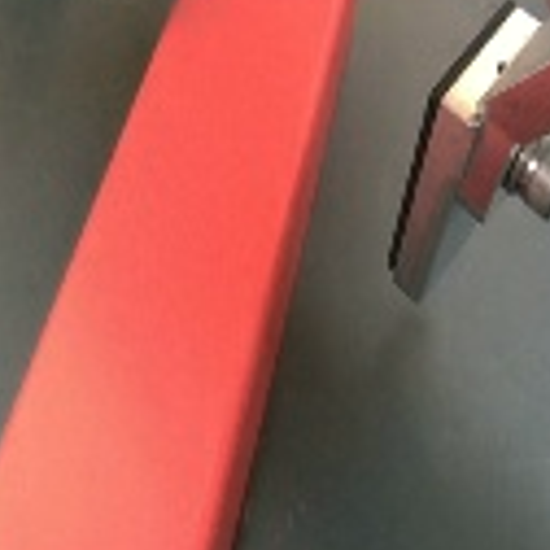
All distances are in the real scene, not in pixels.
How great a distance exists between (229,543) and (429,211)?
0.197ft

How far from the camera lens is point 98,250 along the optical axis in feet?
0.43

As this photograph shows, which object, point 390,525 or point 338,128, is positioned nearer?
point 390,525

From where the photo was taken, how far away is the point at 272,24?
15.6cm

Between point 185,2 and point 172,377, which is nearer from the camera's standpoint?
point 172,377

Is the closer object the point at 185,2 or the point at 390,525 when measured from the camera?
the point at 390,525

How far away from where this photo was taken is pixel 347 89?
7.18 inches

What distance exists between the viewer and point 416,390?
0.15 metres

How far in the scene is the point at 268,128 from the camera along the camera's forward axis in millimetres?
144

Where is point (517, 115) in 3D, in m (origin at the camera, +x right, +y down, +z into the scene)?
(0.038, -0.019, 0.110)

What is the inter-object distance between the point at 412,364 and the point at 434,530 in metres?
0.03

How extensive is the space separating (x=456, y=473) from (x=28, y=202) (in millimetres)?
110

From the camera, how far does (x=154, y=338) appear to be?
12.4cm

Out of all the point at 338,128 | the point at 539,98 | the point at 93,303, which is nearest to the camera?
the point at 539,98

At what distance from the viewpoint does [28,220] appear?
16.5cm

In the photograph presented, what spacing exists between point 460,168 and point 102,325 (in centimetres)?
6.8

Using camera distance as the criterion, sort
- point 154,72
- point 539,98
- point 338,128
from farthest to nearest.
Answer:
1. point 338,128
2. point 154,72
3. point 539,98

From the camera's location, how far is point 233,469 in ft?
0.39

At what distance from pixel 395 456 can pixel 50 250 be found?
0.09m

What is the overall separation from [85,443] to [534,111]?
0.08m

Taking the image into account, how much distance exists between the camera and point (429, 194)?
13.1 centimetres

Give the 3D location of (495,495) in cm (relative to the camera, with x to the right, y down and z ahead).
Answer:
(4.3, 3.2, 14.0)

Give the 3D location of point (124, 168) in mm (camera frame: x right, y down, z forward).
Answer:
(-31, -17, 139)
